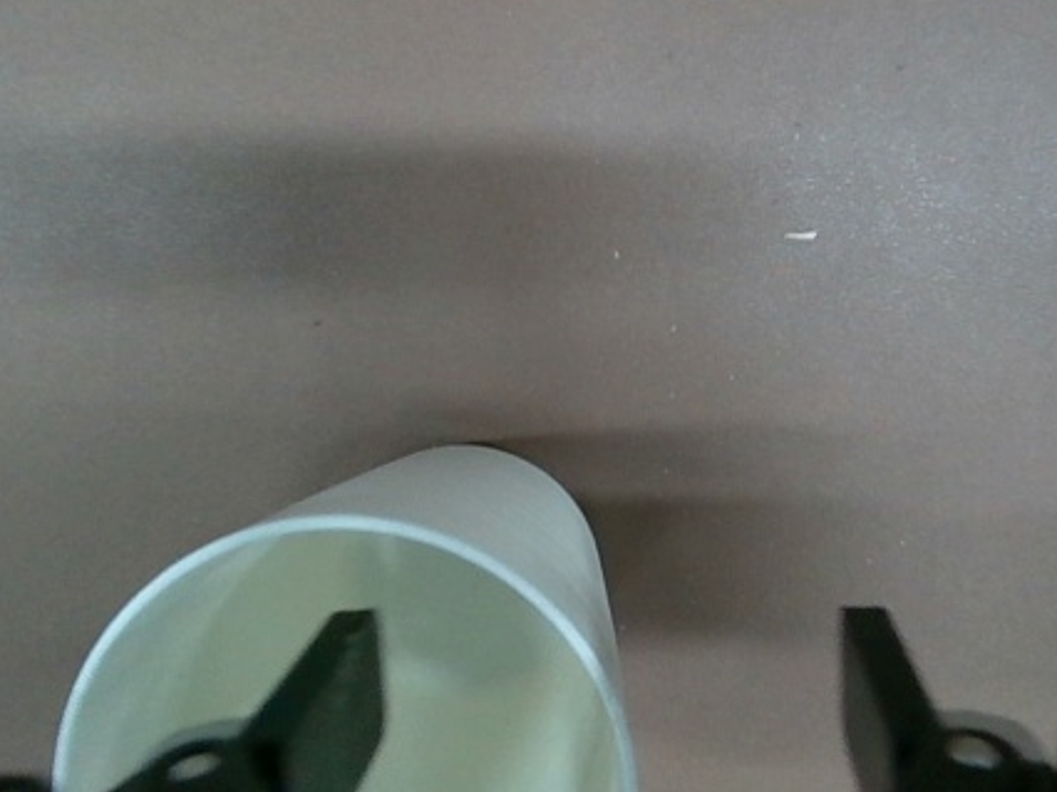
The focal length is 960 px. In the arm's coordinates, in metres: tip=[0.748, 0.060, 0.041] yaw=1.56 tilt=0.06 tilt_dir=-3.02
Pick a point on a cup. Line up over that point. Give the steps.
Cup: pixel (502, 773)
Going straight down, the gripper lands at: (612, 605)
Error right in the picture ≈ -0.022 m
Error up in the picture ≈ -0.032 m
Picture right, in the arm's axes = (cos(yaw), sin(yaw)) = (cos(1.56), sin(1.56)) = (0.011, 1.000)
Picture up, in the arm's axes = (-sin(yaw), cos(yaw)) = (-1.000, 0.011)
Move = error right * picture right + error up * picture up = -0.022 * (0.011, 1.000) + (-0.032) * (-1.000, 0.011) = (0.032, -0.022) m
Target = tip + move = (0.748, 0.060) + (0.032, -0.022) = (0.780, 0.038) m
Distance to move = sqrt(0.032^2 + (-0.022)^2) = 0.039 m
Lined up to begin with (within 0.02 m)? 0.039 >= 0.02, so no
